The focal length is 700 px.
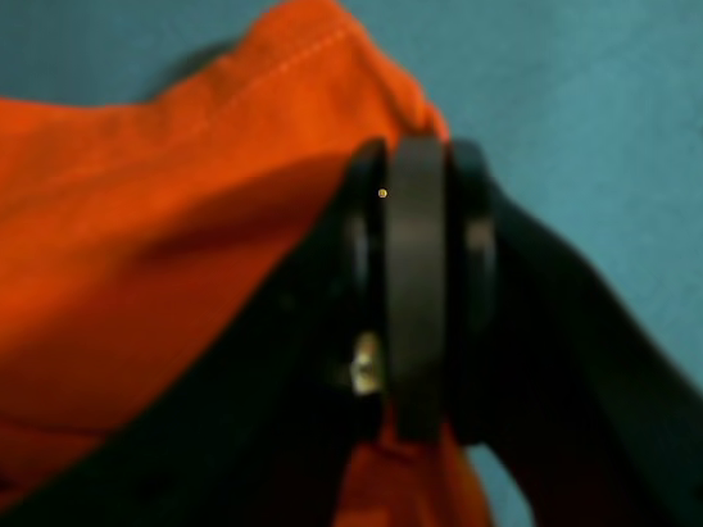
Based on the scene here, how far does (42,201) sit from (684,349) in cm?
15.2

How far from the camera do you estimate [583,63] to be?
16.6 cm

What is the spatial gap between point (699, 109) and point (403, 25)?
7.7 cm

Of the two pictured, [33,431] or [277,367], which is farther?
[33,431]

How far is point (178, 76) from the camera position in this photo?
0.172 metres

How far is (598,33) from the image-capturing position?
0.165m

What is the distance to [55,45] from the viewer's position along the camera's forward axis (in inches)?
6.80

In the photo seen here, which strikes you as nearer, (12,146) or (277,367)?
(277,367)

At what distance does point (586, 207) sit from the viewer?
17.0 cm

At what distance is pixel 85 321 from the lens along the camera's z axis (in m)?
0.153

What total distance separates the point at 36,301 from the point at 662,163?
146 millimetres

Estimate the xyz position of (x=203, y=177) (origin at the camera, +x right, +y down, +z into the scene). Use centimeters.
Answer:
(-2.9, -1.7, 14.5)

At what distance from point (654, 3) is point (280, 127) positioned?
9.9cm

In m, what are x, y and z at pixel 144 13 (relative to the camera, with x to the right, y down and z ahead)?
(-0.048, -0.060, 0.171)

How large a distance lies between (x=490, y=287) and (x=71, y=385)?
102 mm

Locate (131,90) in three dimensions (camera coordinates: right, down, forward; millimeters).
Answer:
(-51, -41, 173)

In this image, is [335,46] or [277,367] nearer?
[277,367]

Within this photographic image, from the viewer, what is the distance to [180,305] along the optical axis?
15.2 centimetres

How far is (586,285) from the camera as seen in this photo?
0.082 m

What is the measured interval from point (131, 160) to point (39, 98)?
4.3cm

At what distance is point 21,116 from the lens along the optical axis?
0.155 meters
